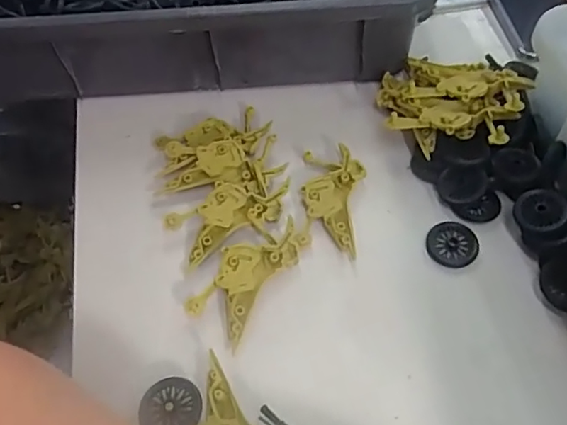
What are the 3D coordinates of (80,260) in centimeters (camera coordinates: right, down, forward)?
(-15.4, 3.6, 42.7)

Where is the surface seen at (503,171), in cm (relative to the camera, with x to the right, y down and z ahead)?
(17.2, -3.3, 43.5)

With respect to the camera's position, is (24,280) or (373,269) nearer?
(373,269)

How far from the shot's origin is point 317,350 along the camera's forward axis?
0.376 meters

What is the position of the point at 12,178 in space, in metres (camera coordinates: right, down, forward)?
(-0.360, -0.045, 0.746)

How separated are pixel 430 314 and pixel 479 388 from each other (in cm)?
5.7

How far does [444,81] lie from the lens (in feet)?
1.508

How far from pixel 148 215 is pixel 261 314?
0.423 feet

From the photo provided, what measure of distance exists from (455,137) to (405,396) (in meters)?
0.203

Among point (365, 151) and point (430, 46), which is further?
point (430, 46)

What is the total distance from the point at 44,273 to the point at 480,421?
2.132 feet

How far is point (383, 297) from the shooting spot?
0.398 meters

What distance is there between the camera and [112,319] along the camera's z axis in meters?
0.401

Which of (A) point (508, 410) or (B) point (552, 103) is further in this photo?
(B) point (552, 103)

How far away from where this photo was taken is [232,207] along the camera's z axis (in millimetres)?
429

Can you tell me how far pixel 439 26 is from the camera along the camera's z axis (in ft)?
1.915

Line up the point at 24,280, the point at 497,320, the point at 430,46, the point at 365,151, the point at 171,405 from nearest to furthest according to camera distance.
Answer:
the point at 171,405, the point at 497,320, the point at 365,151, the point at 430,46, the point at 24,280

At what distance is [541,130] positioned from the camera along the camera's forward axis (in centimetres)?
43.7

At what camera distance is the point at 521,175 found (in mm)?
429

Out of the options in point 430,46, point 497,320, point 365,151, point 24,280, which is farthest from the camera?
point 24,280

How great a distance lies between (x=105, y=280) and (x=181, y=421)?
4.98 inches

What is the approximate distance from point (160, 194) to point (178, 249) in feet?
0.178

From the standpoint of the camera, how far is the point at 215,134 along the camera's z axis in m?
0.473
